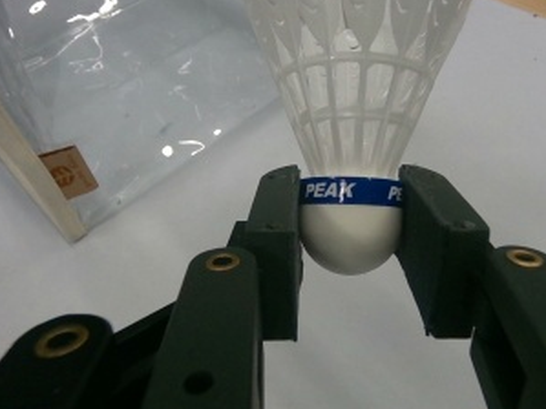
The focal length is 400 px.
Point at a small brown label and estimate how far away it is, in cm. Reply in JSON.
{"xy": [64, 161], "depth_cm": 20.3}
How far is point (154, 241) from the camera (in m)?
0.232
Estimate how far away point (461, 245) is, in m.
0.073
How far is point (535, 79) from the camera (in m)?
0.286
